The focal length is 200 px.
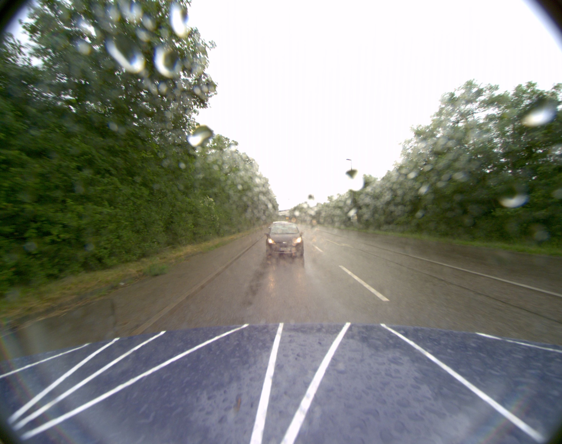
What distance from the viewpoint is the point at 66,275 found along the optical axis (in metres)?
4.72

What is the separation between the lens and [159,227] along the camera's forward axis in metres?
8.11

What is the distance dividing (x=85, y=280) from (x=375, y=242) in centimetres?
1397

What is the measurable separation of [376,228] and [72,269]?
2332cm

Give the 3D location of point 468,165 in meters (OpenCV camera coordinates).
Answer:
(10.02, -3.16, 10.59)

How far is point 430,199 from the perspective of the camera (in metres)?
15.2

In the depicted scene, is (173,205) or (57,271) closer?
(57,271)

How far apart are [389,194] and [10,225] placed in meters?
24.7

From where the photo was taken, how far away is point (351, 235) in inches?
736

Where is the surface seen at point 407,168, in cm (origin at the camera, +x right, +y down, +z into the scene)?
(871, -387, 1374)

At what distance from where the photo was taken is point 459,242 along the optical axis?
11345 mm

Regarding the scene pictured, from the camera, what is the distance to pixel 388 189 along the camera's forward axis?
850 inches

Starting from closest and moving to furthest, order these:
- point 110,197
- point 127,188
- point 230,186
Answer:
1. point 110,197
2. point 127,188
3. point 230,186

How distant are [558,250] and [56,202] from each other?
16233 mm

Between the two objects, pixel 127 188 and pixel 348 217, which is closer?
pixel 127 188

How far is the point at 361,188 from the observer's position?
982 inches

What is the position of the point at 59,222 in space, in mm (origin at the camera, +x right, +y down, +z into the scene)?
(-5291, -30, 4695)

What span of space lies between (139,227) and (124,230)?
1.66 feet

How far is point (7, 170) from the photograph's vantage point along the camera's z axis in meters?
4.22

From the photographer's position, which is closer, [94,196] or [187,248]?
[94,196]

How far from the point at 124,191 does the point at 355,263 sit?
851 cm

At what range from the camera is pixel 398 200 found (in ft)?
65.5

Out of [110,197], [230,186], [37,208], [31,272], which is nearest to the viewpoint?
[31,272]
